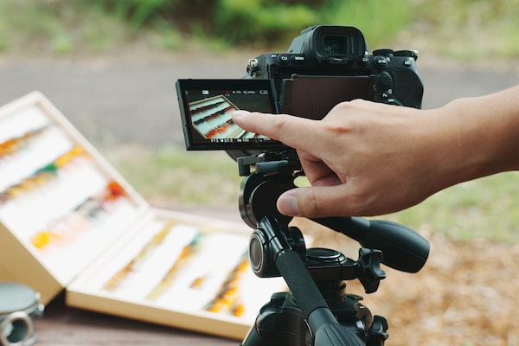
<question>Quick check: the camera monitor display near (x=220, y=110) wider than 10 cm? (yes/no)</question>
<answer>No.</answer>
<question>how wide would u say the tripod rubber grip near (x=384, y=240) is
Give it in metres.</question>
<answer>0.035 m.</answer>
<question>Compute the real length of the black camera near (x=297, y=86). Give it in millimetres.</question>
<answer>197 mm.</answer>
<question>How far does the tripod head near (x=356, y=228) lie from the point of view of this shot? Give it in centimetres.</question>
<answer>86.1 cm.</answer>
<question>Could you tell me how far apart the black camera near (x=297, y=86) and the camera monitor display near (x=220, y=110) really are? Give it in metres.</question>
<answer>0.069 m.</answer>
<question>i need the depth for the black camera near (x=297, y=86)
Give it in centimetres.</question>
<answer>81.2 cm.</answer>
